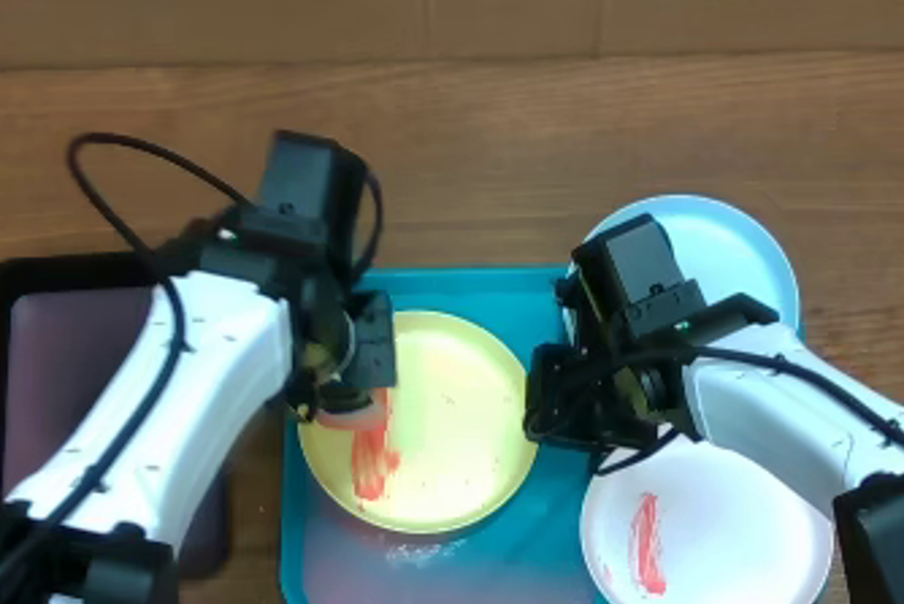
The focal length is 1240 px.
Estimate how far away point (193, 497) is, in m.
0.55
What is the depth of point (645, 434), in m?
0.89
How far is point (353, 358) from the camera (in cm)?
79.7
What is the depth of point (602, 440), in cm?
86.9
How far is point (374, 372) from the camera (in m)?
0.80
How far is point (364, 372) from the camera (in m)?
0.80
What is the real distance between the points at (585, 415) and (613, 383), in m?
0.04
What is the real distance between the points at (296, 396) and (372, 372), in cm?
5.2
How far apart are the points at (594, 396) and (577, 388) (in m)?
0.02
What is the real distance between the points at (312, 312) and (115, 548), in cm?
20.7
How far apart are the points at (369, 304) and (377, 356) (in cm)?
3.5
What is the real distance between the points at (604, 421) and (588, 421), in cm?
1.6
